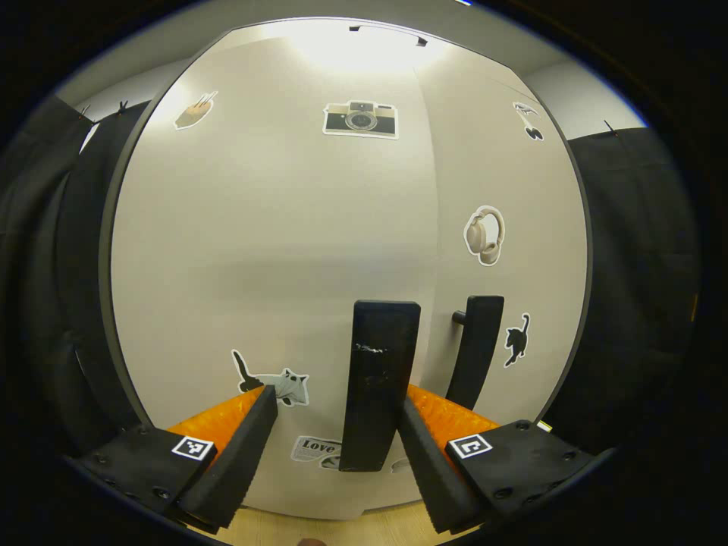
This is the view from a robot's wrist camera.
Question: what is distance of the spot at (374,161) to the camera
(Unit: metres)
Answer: About 0.153 metres.

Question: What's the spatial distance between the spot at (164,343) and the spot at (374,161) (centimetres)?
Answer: It's about 21.8 centimetres.

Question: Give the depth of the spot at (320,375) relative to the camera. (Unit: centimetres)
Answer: Maybe 14.6 centimetres.

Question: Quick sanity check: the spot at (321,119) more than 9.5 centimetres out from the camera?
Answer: yes

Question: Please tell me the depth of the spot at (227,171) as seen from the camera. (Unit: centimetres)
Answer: Estimated at 13.6 centimetres.

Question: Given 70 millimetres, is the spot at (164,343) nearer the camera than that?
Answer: no

